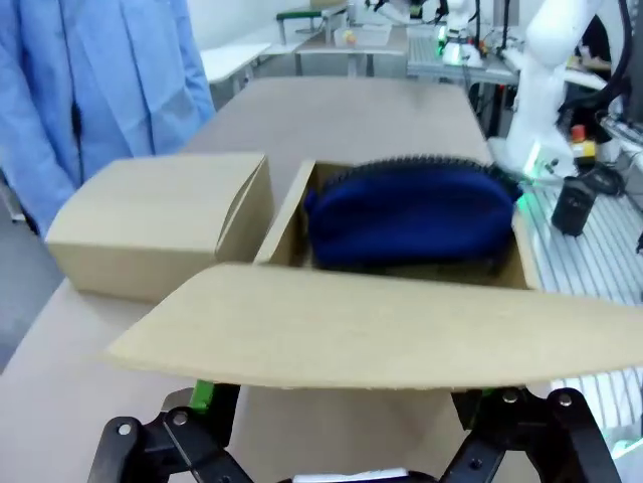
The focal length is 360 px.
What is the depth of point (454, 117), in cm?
72.6
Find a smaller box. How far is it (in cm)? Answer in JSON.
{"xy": [156, 226], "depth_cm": 33.6}
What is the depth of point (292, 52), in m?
1.636
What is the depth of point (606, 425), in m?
0.352
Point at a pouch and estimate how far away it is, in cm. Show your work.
Pixel: (407, 215)
Edges: (410, 157), (417, 262)
Size in pixels = sqrt((417 - 410)^2 + (262 - 157)^2) = 105 px
Physical size: about 10.6 cm
Depth = focal length * physical size / size in pixels = 360 * 10.6 / 105 = 36.3 cm
